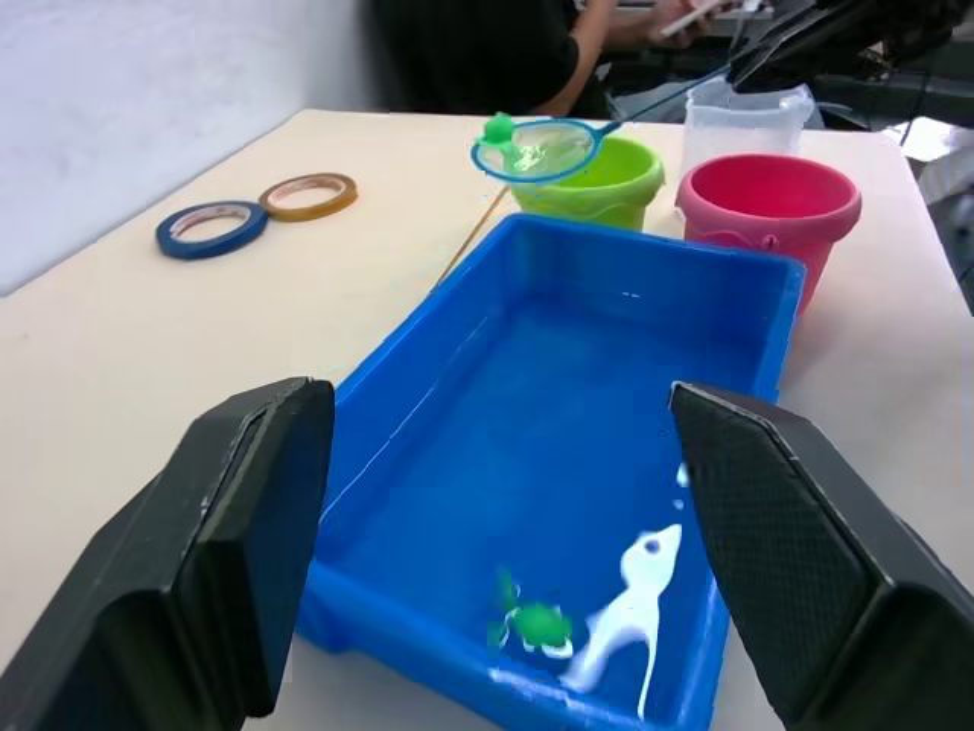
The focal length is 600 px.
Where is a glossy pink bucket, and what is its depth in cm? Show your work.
Location: (746, 220)
Edge pixels: (701, 166), (830, 249)
Size in pixels = sqrt((830 - 701)**2 + (249 - 166)**2) = 153 px
True size ~ 9.3 cm
Depth = focal length * true size / size in pixels = 600 * 9.3 / 153 = 36.5 cm
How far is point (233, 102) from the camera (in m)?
0.734
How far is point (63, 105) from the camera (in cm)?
54.8
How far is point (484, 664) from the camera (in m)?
0.167
